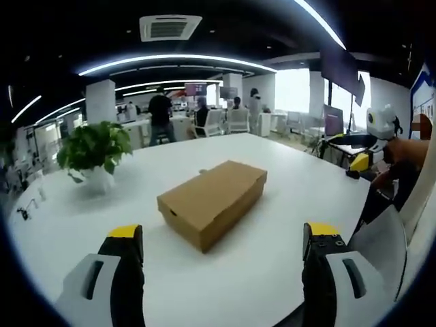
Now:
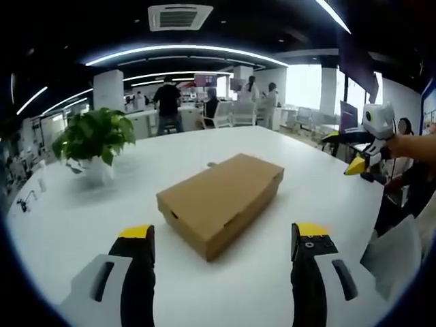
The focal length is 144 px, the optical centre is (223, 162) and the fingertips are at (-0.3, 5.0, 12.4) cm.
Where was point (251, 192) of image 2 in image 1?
[236, 192]
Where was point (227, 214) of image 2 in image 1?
[216, 210]
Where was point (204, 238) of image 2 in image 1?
[199, 229]
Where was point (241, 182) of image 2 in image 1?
[228, 184]
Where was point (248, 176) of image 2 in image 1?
[234, 179]
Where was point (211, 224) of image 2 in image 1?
[203, 218]
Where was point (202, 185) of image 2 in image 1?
[195, 188]
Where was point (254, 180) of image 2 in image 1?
[240, 182]
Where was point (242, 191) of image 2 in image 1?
[229, 192]
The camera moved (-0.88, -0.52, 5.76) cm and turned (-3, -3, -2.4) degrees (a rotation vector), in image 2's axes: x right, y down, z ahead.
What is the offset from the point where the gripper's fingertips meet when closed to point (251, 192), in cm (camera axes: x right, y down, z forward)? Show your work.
Same point in image 1: (236, 192)
Lens distortion: small
With the camera's turn undone = (236, 192) rotated by (3, 3, 2.4) degrees = (242, 185)
Disparity in x = 242 − 251 = -9 px, too small to triangulate
Depth ≈ 28.7 cm
Right of the camera ≈ 5.7 cm
Down from the camera ≈ 6.2 cm
From the fingertips = (right, down, depth) − fingertips = (5.7, 6.2, 28.7) − (-0.3, 5.0, 12.4) = (6.0, 1.2, 16.3) cm
If I closed now, would that point be between the fingertips? no
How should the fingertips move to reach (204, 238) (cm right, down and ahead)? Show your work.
Same point in image 1: (199, 229)
Lens distortion: too large to triangulate
Depth ≈ 18.6 cm
Right of the camera ≈ -2.7 cm
Down from the camera ≈ 11.0 cm
From the fingertips = (right, down, depth) − fingertips = (-2.7, 11.0, 18.6) − (-0.3, 5.0, 12.4) = (-2.4, 6.0, 6.2) cm
If I closed now, would that point be between the fingertips? no
